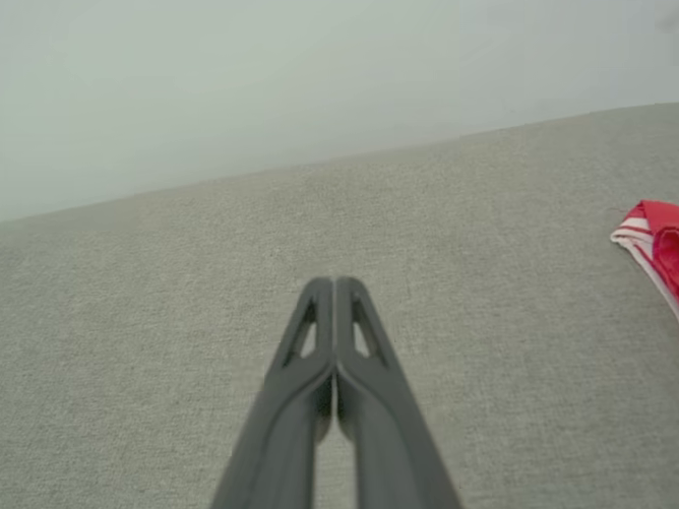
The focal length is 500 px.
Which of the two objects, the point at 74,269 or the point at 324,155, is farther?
the point at 324,155

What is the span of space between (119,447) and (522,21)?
603 millimetres

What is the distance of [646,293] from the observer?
10.59 inches

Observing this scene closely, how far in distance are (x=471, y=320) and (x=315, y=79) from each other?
45.7cm

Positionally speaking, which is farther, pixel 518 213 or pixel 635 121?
pixel 635 121

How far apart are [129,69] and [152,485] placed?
1.862 feet

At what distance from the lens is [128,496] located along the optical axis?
23.2 cm

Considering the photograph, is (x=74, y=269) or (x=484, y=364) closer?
(x=484, y=364)

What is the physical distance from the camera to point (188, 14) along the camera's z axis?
599 mm

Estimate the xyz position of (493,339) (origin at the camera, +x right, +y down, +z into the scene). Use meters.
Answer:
(0.080, 0.045, 0.261)

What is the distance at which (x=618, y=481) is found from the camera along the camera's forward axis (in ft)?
0.654

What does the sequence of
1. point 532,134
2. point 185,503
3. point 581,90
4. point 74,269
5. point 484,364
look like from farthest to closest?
point 581,90 > point 532,134 > point 74,269 > point 484,364 > point 185,503

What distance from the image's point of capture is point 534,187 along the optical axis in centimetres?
37.2

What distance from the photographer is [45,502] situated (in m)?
0.238

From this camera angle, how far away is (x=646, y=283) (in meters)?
0.275

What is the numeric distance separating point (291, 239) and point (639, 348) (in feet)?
0.763

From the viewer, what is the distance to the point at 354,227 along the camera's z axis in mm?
371

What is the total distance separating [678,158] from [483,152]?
0.476 ft

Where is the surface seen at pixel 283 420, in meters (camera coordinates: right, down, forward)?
(-0.008, 0.023, 0.070)

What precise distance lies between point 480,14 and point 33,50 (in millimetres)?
565

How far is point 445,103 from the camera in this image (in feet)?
2.122

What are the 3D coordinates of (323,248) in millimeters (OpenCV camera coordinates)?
(-12, -5, 355)

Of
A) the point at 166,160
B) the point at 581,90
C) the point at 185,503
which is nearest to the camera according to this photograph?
the point at 185,503
